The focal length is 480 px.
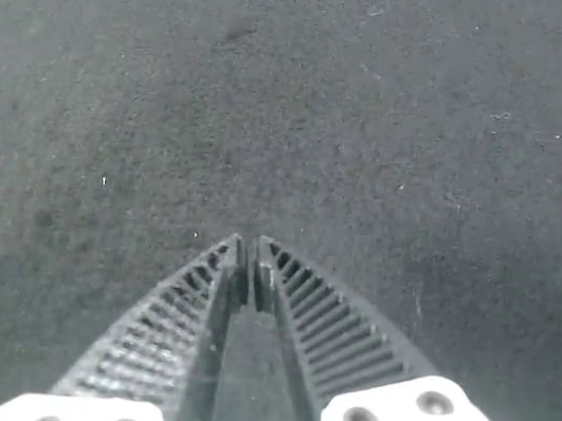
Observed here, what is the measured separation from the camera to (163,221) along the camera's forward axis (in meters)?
0.225

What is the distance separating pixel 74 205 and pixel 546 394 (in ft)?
0.708

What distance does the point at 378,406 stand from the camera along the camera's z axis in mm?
79

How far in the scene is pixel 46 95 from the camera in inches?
10.67

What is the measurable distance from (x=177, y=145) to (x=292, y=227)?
7.6 cm

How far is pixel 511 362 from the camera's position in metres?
0.175

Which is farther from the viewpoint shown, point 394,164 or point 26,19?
point 26,19

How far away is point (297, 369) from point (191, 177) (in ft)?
0.499

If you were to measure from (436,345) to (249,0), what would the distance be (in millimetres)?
209

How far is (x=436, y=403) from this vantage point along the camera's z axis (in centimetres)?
8.1

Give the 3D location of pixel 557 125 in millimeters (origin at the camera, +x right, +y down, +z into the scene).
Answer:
(121, -37, 209)

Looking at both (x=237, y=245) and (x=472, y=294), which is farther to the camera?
(x=472, y=294)

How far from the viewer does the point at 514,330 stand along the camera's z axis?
17.9 cm

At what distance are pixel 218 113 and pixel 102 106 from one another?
67 millimetres

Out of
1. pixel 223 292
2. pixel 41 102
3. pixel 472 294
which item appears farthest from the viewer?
pixel 41 102

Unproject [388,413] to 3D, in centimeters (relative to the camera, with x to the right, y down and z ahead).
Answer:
(1.7, 3.2, 7.8)

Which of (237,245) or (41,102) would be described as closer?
(237,245)

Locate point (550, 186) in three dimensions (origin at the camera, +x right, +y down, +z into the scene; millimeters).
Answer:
(112, -10, 199)

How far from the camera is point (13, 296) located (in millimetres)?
224

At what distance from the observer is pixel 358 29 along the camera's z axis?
0.820ft

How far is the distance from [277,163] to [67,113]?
0.125 metres

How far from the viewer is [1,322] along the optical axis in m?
0.220

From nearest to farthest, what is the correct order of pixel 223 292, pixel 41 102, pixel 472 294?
pixel 223 292 < pixel 472 294 < pixel 41 102
